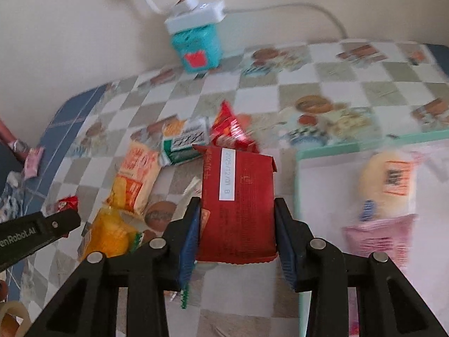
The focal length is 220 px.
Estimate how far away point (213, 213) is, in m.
0.107
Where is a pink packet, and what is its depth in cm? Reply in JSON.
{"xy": [389, 236], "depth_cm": 11.6}
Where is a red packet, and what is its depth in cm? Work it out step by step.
Pixel: (237, 186)
Endpoints: (202, 204), (273, 204)
Apparent size = 273 − 202 = 71 px
Physical size ≈ 3.8 cm
Depth = focal length × physical size ÷ apparent size = 220 × 3.8 ÷ 71 = 11.8 cm
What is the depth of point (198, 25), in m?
0.349
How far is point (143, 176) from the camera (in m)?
0.246
